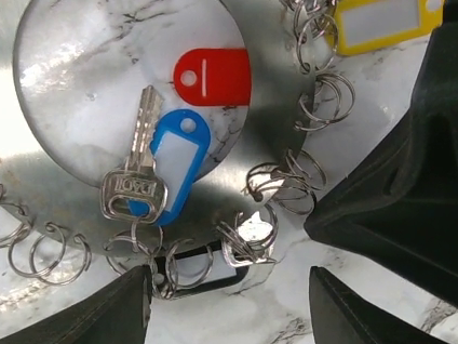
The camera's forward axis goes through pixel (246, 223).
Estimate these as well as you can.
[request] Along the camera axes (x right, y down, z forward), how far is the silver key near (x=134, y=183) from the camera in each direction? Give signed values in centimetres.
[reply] (-4.5, -1.6, 16.8)
